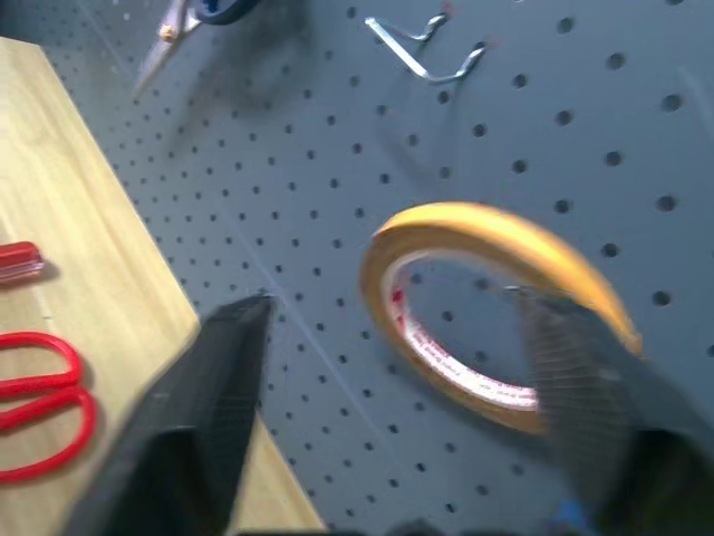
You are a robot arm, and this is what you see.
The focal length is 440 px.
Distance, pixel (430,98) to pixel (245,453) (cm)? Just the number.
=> 17.5
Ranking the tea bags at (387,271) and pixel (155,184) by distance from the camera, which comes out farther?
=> not found
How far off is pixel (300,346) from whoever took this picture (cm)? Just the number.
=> 28.0
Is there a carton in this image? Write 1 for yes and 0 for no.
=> 0
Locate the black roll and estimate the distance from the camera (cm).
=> not in frame
